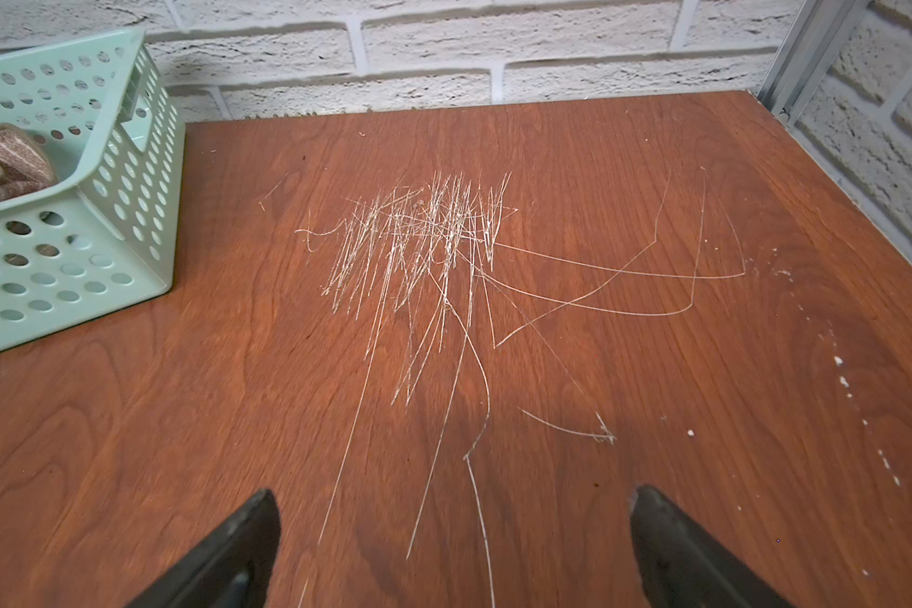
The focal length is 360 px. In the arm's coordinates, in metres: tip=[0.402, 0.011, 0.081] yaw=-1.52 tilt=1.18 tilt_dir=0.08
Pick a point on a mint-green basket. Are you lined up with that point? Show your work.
Mint-green basket: at (66, 252)
Where the gripper would land, going straight down: (479, 560)
Offset right in the picture ≈ -0.221 m
Offset up in the picture ≈ 0.125 m
Picture right, in the arm's axes = (cos(yaw), sin(yaw)) = (cos(-1.52), sin(-1.52)) = (0.051, -0.999)
Picture up, in the arm's axes = (-sin(yaw), cos(yaw)) = (0.999, 0.051)
Move = offset right × picture right + offset up × picture up = -0.221 × (0.051, -0.999) + 0.125 × (0.999, 0.051) = (0.114, 0.227) m
Target = tip + move = (0.402, 0.011) + (0.114, 0.227) = (0.516, 0.238) m
Distance to move = √(0.114² + 0.227²) = 0.254 m
Lined up (within 0.02 m)? 0.254 ≥ 0.02, so no
